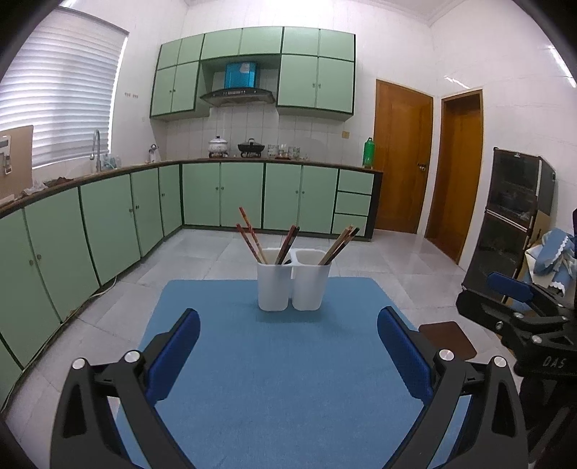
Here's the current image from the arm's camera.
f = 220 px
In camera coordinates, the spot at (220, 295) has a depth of 0.5 meters.
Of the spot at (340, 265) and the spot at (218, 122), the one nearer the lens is the spot at (340, 265).
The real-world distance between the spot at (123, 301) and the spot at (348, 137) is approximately 2.7 meters.
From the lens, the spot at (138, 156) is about 1.9 meters away.
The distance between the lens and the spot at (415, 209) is 2.7 meters.
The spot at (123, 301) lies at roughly 1.1 meters from the camera.
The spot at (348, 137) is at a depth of 2.4 meters.
